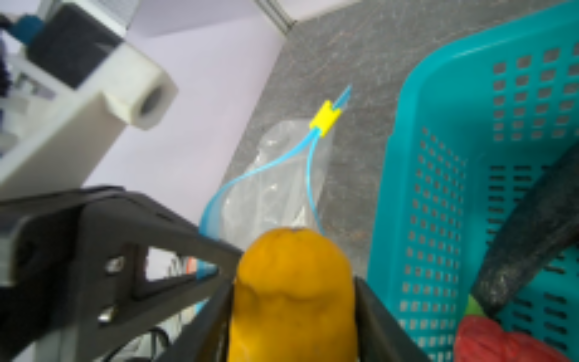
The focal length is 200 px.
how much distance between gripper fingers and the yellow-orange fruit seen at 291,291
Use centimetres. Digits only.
2.4
